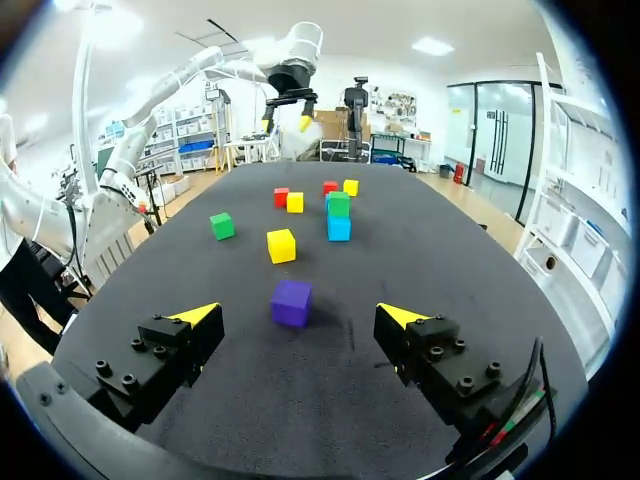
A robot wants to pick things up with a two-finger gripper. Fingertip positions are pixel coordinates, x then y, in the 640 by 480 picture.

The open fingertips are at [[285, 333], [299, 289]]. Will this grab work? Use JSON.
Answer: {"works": true}

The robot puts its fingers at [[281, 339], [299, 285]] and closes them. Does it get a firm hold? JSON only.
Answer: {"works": true}

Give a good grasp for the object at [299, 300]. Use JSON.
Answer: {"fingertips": [[266, 304], [320, 314]]}

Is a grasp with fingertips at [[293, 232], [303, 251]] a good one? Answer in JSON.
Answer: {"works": false, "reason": "slips"}

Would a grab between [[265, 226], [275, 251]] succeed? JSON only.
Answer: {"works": false, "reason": "finger_hits_object"}

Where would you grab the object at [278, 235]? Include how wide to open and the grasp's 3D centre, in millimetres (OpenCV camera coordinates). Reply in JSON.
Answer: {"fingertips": [[261, 255], [301, 248]], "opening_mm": 53, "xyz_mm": [-31, 25, 273]}

